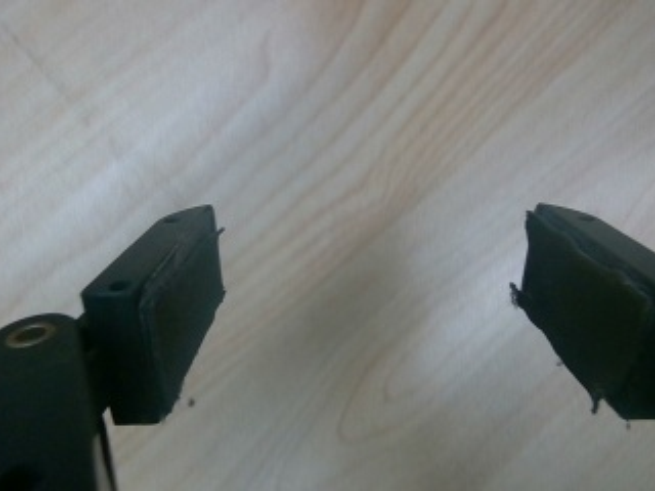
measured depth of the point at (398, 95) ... 17 cm
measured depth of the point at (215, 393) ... 16 cm
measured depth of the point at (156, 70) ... 17 cm
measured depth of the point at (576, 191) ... 17 cm
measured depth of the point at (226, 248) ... 16 cm
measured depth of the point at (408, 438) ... 16 cm
